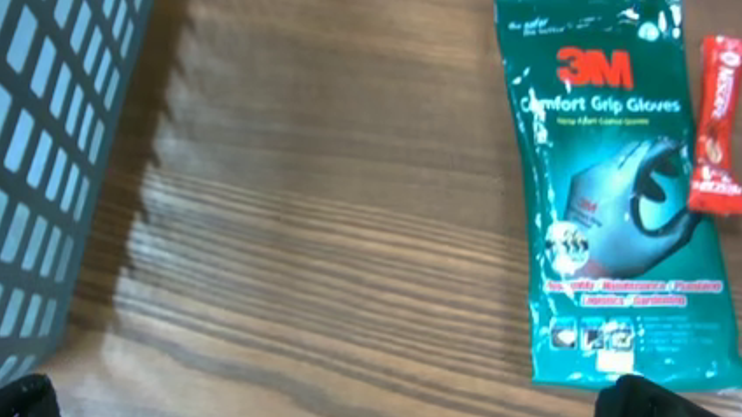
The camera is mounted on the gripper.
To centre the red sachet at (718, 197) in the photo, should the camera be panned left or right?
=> right
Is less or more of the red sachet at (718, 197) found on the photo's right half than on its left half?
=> more
